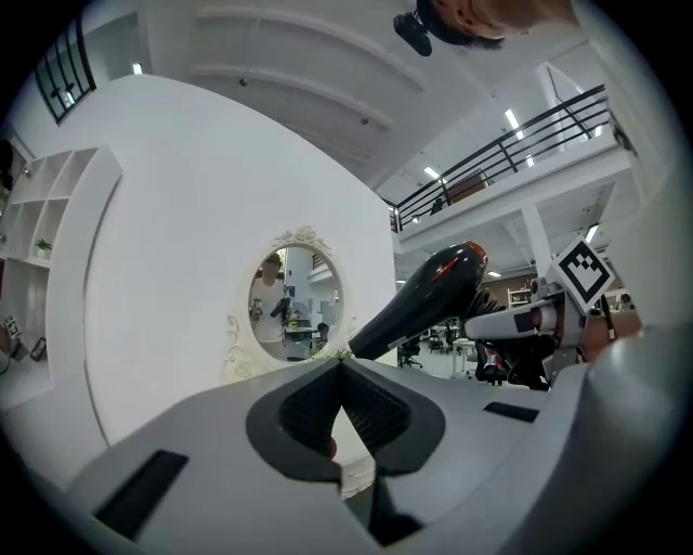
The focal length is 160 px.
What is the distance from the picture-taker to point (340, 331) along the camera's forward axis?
0.805m

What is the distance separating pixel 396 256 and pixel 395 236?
44.1cm

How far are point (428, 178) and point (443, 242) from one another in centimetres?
342.1

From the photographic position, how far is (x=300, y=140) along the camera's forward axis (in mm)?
972

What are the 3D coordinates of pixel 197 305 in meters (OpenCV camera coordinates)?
(-0.583, 0.111, 0.523)

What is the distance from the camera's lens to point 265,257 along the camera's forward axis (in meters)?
0.688

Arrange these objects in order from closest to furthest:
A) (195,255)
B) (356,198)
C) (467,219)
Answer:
(195,255) < (356,198) < (467,219)

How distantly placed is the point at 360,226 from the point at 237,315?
2.805ft

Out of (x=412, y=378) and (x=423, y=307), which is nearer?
(x=412, y=378)

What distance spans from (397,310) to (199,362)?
767 mm

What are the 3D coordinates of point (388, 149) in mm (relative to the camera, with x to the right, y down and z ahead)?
(1304, -3715, 3911)

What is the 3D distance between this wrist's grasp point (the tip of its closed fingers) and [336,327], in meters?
0.745

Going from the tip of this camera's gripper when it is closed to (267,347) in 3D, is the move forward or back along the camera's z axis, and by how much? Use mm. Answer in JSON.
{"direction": "forward", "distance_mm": 538}

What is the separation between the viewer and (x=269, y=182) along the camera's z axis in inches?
30.10

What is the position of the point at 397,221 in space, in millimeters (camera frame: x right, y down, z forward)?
(1255, -1279, 3518)

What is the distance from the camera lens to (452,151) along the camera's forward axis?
3.490 m

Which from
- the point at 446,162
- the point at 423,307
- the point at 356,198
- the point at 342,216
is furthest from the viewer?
the point at 446,162

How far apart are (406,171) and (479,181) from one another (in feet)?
10.363

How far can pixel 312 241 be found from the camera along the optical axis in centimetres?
80.1

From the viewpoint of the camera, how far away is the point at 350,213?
3.315 feet

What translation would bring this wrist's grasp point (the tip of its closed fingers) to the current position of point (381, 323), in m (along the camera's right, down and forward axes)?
(0.043, 0.008, 0.100)

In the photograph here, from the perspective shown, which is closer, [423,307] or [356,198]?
[423,307]

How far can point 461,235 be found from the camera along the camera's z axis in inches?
96.28

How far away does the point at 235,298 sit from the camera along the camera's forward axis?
0.599m

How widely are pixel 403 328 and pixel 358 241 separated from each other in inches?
33.53

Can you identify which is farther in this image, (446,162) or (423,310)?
(446,162)

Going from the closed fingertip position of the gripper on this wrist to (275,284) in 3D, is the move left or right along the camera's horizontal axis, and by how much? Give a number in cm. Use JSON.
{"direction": "left", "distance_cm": 31.9}
